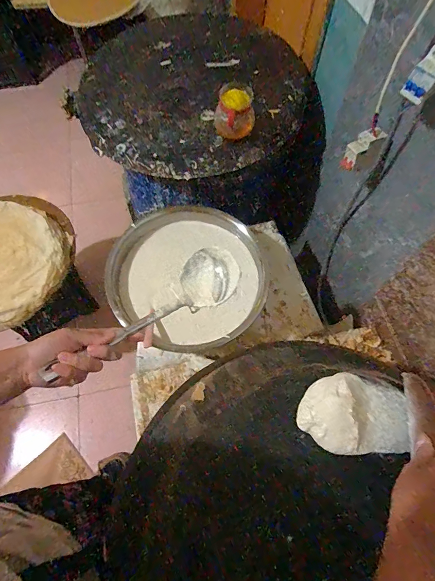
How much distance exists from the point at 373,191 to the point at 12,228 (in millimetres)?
1064

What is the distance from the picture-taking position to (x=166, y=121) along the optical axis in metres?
0.840

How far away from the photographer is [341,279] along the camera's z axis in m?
1.017

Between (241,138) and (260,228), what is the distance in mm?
270

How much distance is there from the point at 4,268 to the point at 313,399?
0.998 metres

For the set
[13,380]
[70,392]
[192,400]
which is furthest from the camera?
[70,392]

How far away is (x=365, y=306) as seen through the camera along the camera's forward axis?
0.944m

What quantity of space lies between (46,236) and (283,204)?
0.759 meters

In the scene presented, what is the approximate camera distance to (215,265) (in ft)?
1.982

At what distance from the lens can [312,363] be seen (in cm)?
53.5

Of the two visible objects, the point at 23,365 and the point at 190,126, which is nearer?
the point at 23,365

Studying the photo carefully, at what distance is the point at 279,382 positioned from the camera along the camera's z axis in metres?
0.522

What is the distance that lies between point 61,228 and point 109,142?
1.244 feet

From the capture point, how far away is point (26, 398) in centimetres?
122.5

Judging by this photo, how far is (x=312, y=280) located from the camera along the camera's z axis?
3.578 feet

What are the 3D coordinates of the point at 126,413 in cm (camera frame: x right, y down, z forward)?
(-36.8, 49.7, 131.2)

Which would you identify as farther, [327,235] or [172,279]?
[327,235]

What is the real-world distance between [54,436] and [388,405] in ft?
4.032

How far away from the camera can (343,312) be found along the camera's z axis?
3.347 feet

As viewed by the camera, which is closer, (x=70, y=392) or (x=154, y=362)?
(x=154, y=362)

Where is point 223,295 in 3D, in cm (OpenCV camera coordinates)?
(1.0, 1.0, 58.1)

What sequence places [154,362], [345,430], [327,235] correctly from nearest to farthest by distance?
[345,430]
[154,362]
[327,235]

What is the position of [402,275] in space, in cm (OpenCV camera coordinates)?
(40.0, -3.2, 73.1)
